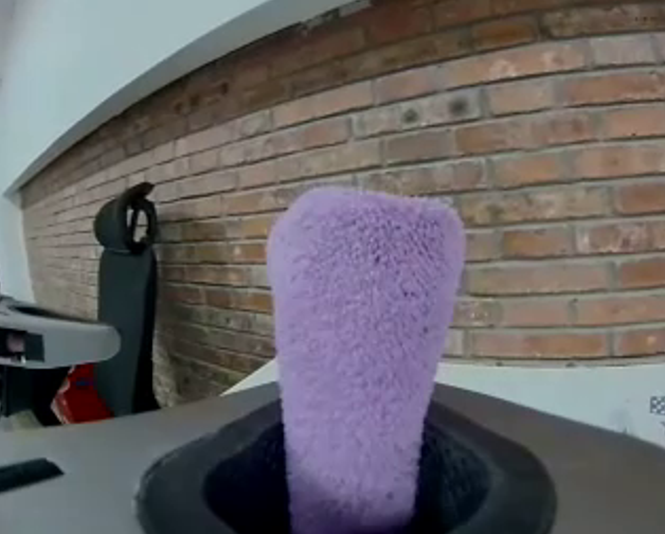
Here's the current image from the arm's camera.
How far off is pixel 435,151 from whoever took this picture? 0.502 meters
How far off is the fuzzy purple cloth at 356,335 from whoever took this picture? 0.064 meters
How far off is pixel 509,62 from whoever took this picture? 0.407 meters
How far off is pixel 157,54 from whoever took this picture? 0.601 meters
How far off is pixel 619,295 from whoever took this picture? 0.405 meters
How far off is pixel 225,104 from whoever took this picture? 0.708 meters
